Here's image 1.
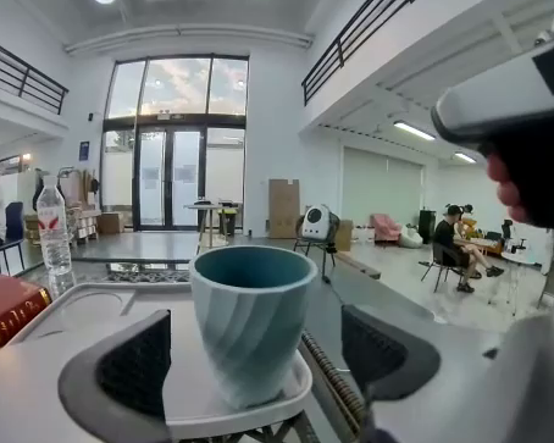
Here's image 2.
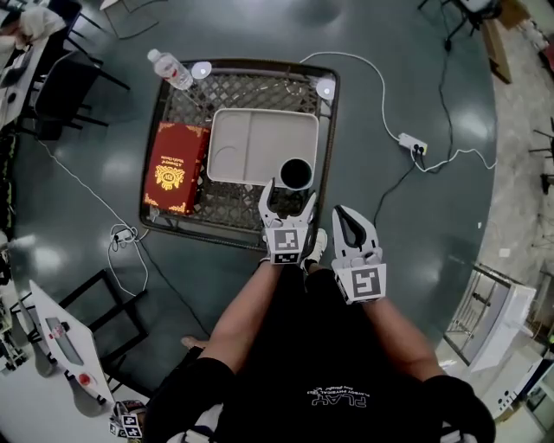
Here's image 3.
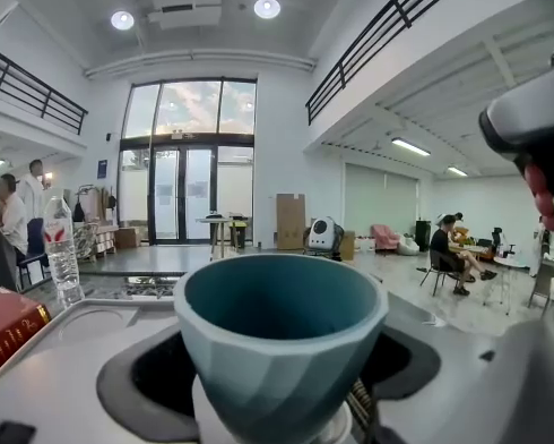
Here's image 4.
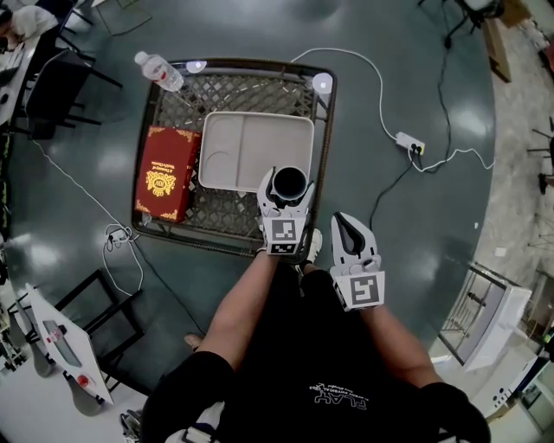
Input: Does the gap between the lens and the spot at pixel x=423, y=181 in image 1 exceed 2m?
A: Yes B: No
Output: A
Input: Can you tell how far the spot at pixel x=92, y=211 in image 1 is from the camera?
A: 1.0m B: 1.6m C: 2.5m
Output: C
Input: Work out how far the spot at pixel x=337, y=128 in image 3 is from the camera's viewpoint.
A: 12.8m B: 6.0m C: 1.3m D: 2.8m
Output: D
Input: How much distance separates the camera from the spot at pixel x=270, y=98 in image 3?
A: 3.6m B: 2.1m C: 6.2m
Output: A
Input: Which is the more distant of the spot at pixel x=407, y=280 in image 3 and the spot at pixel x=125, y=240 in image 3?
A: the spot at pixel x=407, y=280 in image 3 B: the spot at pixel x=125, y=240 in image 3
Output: B
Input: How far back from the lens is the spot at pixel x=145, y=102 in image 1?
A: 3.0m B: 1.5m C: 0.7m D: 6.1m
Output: A
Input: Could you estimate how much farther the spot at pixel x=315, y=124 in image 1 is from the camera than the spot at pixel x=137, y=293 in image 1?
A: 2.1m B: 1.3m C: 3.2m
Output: C
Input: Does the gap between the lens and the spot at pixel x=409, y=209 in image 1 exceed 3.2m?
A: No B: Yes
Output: B
